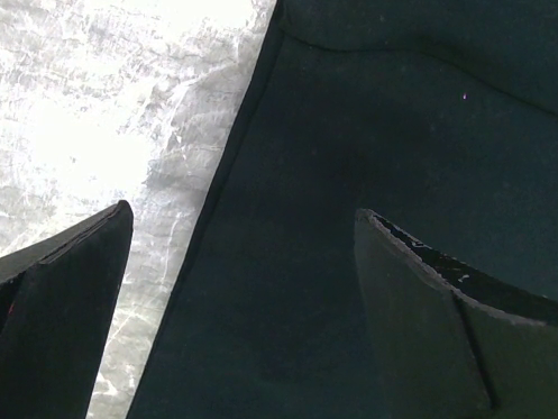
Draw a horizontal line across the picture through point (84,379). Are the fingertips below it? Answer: no
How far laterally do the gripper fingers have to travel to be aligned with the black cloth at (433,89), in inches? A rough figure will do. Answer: 4 in right
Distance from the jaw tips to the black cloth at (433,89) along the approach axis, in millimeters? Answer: 84 mm
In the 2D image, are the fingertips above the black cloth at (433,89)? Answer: no
